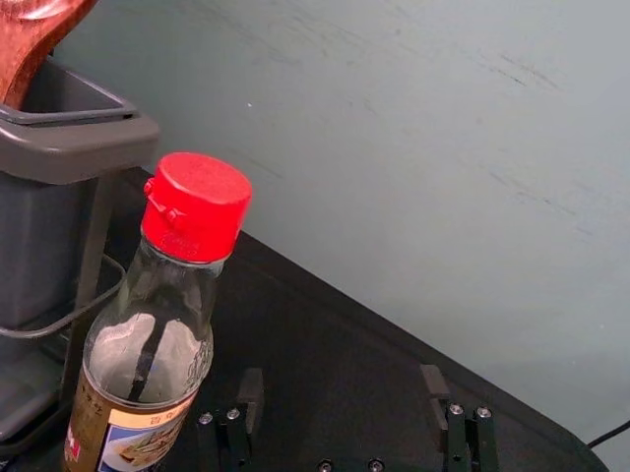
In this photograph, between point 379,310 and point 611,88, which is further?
point 379,310

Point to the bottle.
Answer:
(149, 344)

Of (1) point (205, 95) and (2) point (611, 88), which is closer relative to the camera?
(2) point (611, 88)

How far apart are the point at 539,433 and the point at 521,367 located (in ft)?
1.103

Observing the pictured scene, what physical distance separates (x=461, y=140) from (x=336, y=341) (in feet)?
1.290

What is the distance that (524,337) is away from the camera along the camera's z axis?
677 millimetres

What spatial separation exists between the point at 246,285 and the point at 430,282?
0.423 metres

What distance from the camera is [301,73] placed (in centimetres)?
63.2

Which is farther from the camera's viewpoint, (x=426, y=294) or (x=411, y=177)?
(x=426, y=294)

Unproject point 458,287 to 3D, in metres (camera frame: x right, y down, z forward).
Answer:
(0.253, 0.090, 0.682)

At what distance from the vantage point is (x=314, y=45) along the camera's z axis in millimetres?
611

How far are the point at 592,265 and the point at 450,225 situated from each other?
8.73 inches

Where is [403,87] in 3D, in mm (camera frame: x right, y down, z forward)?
(136, -231, 593)

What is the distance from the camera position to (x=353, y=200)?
2.244 ft

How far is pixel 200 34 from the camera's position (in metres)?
0.662

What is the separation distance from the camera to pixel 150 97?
0.736 meters

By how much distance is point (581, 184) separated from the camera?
0.566 m

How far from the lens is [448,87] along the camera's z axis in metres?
0.574
